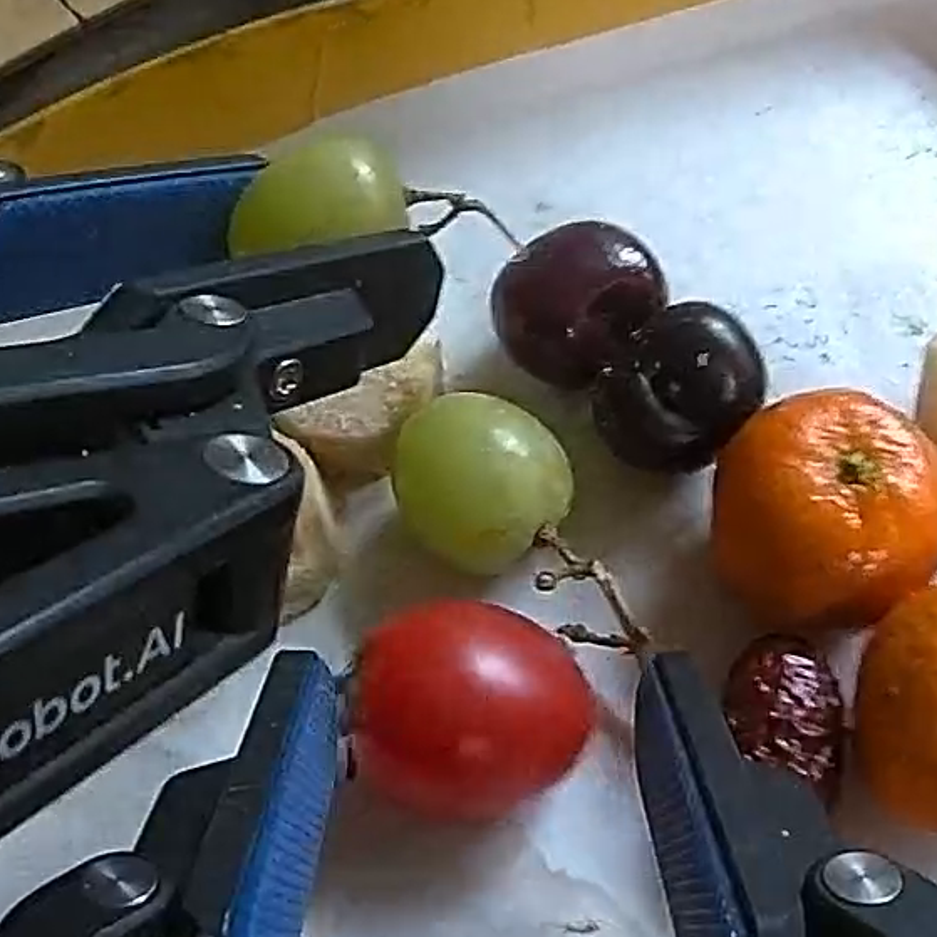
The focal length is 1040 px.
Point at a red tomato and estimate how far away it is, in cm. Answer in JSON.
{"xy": [470, 708], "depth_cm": 11.4}
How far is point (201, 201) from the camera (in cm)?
14.4
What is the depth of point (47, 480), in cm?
7.2
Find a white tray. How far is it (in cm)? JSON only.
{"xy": [797, 170], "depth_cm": 20.4}
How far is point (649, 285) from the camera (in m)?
0.167
